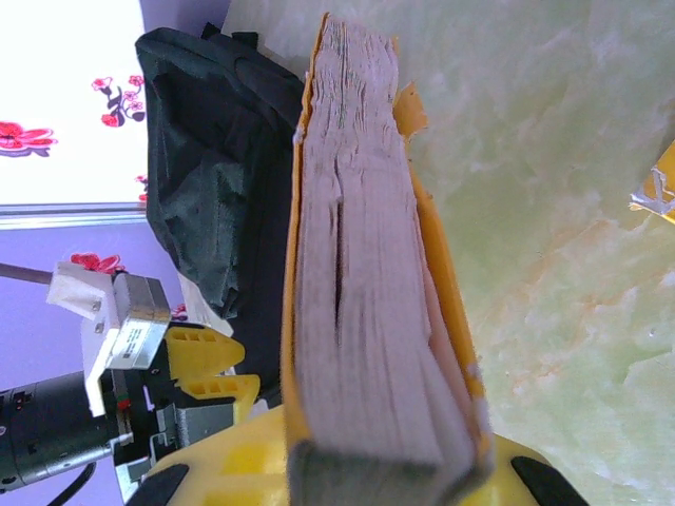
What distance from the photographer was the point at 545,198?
0.206 meters

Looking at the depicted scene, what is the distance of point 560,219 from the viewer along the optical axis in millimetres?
201

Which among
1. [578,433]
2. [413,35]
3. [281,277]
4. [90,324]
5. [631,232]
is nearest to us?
[631,232]

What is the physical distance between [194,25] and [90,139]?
275 mm

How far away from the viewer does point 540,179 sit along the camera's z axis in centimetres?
20.8

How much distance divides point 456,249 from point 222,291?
0.298 metres

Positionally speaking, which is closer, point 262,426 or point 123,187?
point 262,426

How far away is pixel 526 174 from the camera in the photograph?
0.213 meters

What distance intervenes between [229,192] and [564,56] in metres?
0.311

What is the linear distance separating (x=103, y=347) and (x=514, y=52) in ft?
0.866

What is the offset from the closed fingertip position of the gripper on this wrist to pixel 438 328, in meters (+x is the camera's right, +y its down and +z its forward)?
(0.014, -0.025, -0.027)

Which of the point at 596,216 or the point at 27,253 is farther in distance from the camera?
the point at 27,253

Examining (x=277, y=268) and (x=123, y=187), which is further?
(x=123, y=187)

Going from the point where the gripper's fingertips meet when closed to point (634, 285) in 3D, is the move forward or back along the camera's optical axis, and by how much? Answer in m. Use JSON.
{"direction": "forward", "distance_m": 0.085}

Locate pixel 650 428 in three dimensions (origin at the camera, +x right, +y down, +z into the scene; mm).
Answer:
(136, 77, 179)

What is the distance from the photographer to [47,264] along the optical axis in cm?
75.8

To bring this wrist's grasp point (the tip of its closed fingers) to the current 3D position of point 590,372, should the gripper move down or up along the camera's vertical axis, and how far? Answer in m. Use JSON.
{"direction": "down", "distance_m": 0.021}

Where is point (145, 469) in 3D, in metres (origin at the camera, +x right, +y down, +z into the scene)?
(-0.113, 0.125, 0.236)

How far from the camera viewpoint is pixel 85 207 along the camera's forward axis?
810 mm

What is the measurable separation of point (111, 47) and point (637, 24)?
0.571m

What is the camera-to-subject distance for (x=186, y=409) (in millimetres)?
239

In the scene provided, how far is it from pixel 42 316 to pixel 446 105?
78.2cm

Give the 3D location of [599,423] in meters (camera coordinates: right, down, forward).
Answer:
(0.125, 0.082, 0.195)

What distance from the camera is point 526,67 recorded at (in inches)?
8.16

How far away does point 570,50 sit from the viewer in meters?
0.190

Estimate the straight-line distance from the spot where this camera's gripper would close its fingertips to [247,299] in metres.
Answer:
0.396

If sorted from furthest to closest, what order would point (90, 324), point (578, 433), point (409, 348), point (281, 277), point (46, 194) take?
point (46, 194)
point (281, 277)
point (90, 324)
point (578, 433)
point (409, 348)
